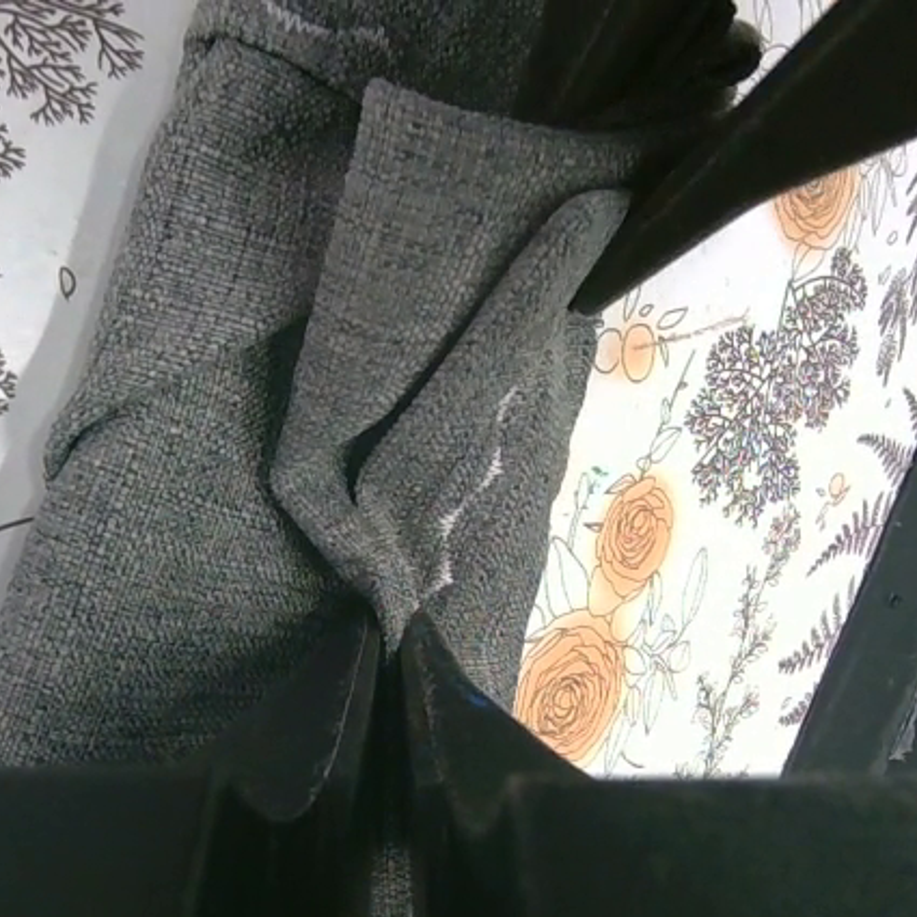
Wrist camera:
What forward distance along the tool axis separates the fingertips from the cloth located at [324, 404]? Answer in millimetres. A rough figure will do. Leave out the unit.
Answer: 9
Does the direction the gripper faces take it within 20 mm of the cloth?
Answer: no
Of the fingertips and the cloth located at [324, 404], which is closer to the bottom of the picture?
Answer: the fingertips
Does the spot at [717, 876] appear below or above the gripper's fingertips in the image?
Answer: below
